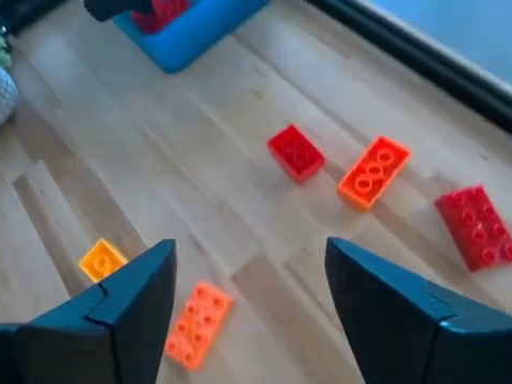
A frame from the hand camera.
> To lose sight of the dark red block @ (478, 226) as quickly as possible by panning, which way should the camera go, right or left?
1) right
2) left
2
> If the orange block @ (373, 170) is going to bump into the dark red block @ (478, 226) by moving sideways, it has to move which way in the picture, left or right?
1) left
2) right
2
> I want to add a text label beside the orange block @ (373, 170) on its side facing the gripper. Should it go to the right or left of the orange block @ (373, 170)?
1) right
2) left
2
